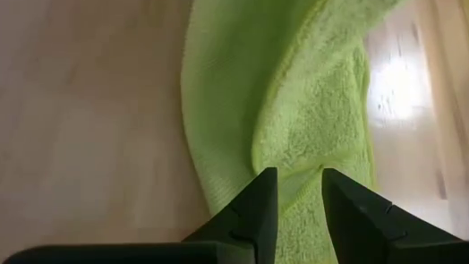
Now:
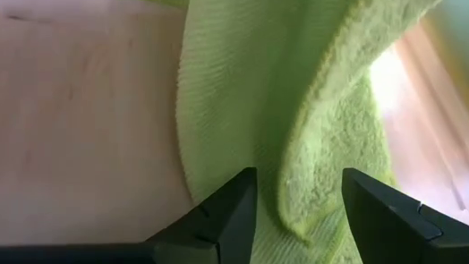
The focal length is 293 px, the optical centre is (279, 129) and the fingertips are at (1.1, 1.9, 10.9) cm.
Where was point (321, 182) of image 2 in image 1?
[294, 146]
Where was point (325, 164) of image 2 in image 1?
[299, 131]
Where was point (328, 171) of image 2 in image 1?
[302, 138]
